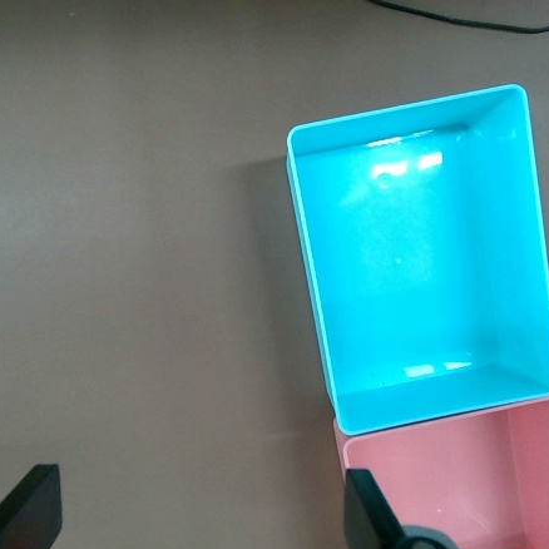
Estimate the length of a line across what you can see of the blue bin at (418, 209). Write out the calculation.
Real span ≈ 32.0 cm
Edge pixels: (402, 107), (457, 411)
Span in pixels = √((457 − 402)² + (411 − 107)²) = 309 px
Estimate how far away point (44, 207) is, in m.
0.57
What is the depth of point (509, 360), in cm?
57.7
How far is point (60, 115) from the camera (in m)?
0.56
